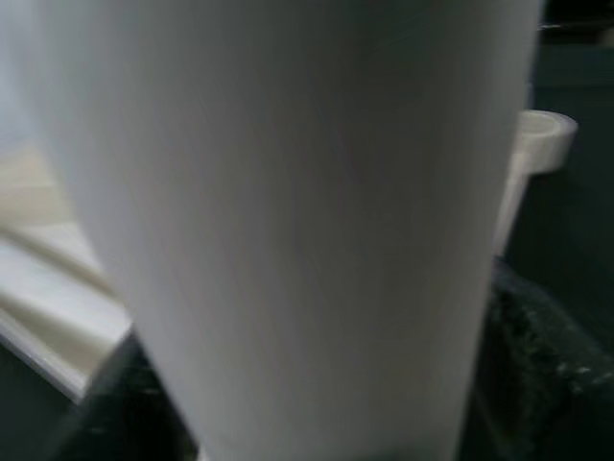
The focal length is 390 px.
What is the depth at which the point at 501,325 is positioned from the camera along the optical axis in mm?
66

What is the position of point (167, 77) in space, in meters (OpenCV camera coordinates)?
(-0.016, -0.017, 0.044)

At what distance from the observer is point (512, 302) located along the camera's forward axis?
0.216ft

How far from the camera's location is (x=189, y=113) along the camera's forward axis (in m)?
0.045

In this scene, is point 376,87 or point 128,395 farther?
point 128,395

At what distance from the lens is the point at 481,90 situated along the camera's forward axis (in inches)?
1.73

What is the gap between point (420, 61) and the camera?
0.131 feet

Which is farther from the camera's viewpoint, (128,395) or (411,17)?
(128,395)

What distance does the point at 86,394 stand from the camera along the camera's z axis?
0.199 ft

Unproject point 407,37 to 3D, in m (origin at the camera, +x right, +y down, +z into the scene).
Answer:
(0.010, -0.018, 0.039)

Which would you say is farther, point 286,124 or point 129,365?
point 129,365

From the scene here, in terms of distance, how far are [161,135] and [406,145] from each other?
0.094 feet

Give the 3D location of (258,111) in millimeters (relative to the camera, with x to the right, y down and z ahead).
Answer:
(-5, -12, 43)

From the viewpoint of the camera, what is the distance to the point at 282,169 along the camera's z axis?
0.045 metres

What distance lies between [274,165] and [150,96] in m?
0.017

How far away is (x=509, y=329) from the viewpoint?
65 millimetres

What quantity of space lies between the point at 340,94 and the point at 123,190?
0.033 meters

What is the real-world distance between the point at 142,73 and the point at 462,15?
0.035 meters

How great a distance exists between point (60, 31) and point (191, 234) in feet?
0.094

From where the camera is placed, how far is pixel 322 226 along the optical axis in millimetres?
47
